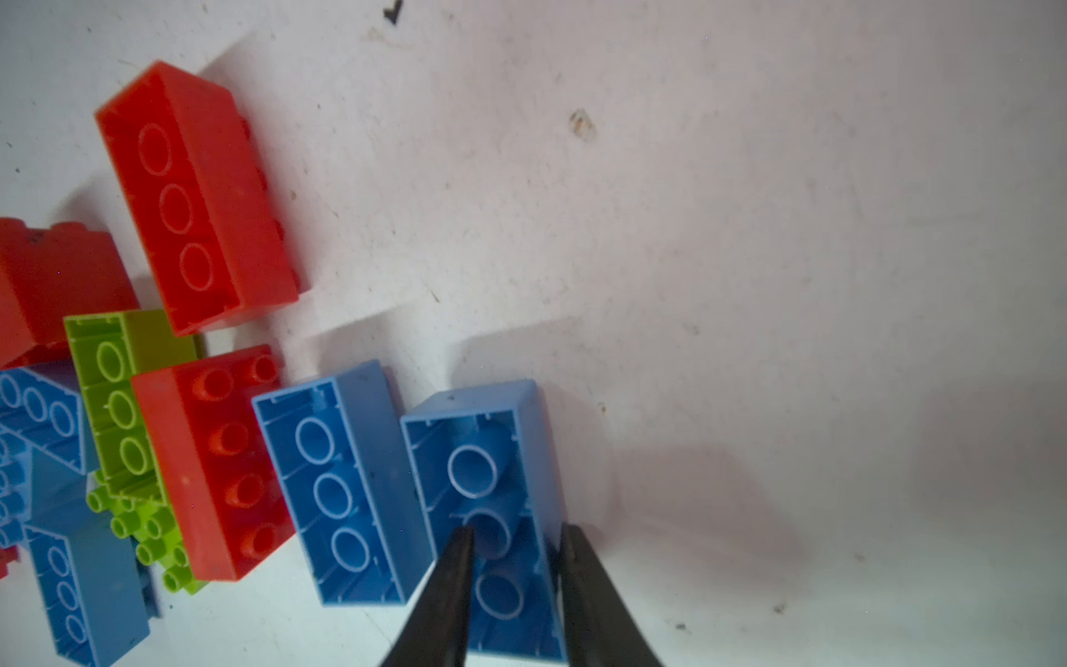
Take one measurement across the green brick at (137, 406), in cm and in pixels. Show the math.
Actual span ≈ 6.5 cm
Edge pixels: (129, 311), (145, 501)
Span in pixels = sqrt((145 - 129)^2 + (501 - 311)^2) = 191 px
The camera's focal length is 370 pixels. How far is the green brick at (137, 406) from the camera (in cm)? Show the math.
Distance = focal length * actual span / span in pixels = 370 * 6.5 / 191 = 12.6 cm
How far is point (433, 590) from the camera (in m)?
0.070
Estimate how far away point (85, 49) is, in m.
0.136
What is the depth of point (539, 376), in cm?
10.6
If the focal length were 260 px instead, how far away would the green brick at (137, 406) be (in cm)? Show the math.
Distance = focal length * actual span / span in pixels = 260 * 6.5 / 191 = 8.8 cm
